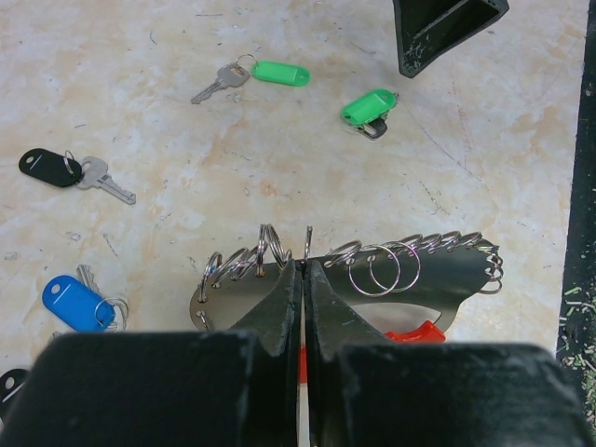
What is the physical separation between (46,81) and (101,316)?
0.674 feet

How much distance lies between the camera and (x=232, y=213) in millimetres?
248

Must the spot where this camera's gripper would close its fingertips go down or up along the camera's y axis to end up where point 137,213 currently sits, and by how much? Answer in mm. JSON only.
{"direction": "up", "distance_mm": 26}

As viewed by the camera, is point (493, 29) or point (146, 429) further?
point (493, 29)

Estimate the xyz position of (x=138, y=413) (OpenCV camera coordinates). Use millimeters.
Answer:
(-14, 16, 30)

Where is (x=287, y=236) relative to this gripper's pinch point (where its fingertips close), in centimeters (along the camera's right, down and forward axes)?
(-1.1, -1.1, 9.4)

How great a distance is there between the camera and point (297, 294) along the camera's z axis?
0.352 ft

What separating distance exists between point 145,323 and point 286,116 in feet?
0.585

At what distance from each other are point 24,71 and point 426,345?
14.80 inches

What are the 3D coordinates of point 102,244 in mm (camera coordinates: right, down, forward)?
(-130, 13, 235)

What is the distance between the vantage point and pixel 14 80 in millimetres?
287

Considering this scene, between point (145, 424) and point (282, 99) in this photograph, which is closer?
point (145, 424)

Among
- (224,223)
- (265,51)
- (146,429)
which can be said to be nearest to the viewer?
(146,429)

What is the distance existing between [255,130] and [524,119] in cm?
21.9

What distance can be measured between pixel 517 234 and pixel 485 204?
0.029m

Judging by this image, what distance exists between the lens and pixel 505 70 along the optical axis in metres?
0.317

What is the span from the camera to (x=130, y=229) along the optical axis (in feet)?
0.788

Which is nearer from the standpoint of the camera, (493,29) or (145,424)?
(145,424)

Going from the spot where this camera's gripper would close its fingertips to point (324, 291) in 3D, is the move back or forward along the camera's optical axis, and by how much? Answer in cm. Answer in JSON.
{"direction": "back", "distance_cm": 4.1}

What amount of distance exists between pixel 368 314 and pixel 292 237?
0.069 metres

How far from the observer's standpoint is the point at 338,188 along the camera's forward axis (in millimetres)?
260

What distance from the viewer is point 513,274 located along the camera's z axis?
24.0cm

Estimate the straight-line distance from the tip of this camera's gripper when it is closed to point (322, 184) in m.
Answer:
0.122

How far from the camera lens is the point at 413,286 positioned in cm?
17.9

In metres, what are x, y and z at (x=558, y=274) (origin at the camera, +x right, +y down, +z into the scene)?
(0.171, 0.034, 0.241)

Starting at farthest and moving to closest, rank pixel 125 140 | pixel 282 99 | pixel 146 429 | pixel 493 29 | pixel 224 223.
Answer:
pixel 493 29 → pixel 282 99 → pixel 125 140 → pixel 224 223 → pixel 146 429

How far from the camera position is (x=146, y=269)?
0.754ft
